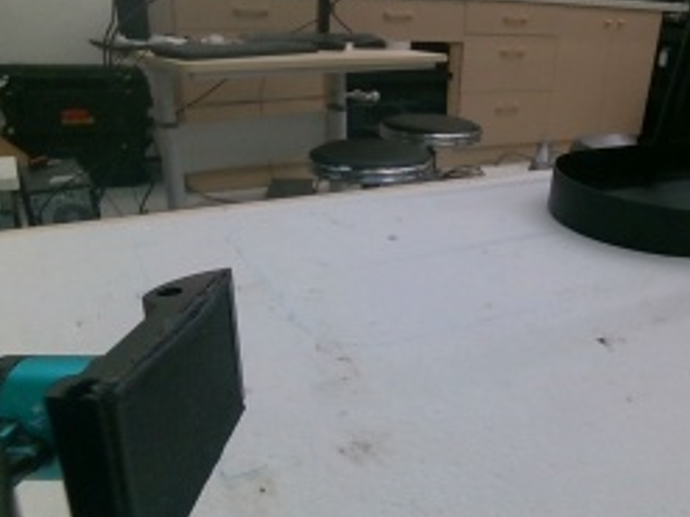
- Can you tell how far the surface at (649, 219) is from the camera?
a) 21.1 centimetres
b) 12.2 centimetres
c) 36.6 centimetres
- c
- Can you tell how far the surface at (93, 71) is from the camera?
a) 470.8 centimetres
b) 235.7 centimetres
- b
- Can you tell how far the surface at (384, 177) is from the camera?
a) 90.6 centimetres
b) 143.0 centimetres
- b
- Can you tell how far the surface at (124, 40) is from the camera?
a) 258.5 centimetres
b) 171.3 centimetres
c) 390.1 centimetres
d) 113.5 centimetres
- b
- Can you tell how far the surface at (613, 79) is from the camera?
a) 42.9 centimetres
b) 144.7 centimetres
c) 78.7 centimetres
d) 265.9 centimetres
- d
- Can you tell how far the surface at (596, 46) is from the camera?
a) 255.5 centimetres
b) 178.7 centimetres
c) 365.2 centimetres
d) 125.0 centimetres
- a
